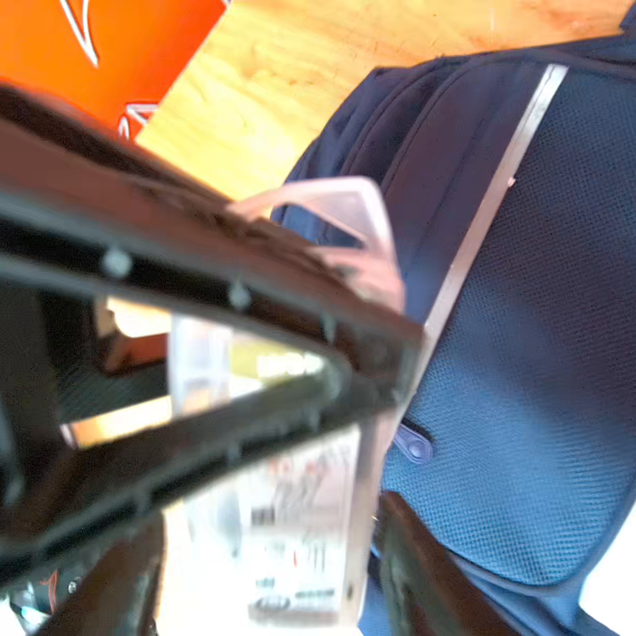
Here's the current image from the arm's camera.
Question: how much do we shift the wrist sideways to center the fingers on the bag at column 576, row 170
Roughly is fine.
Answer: 0.16 m to the right.

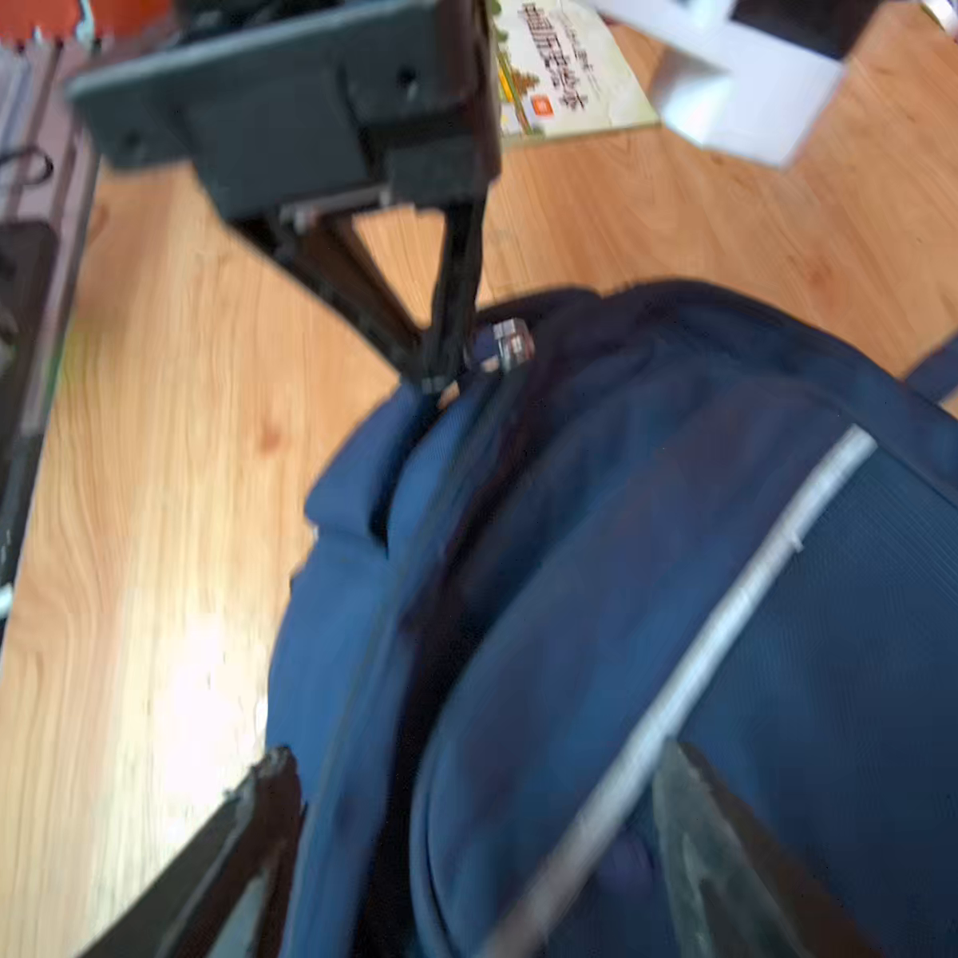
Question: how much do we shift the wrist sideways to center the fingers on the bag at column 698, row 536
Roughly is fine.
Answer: 0.08 m to the right.

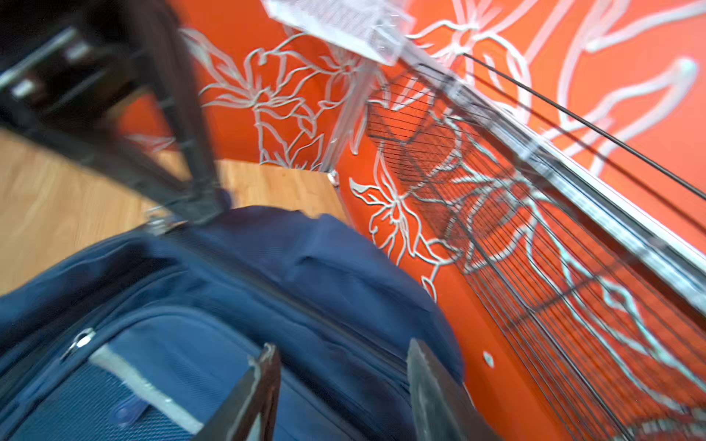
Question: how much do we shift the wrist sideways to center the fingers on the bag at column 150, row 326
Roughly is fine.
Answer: 0.10 m to the left.

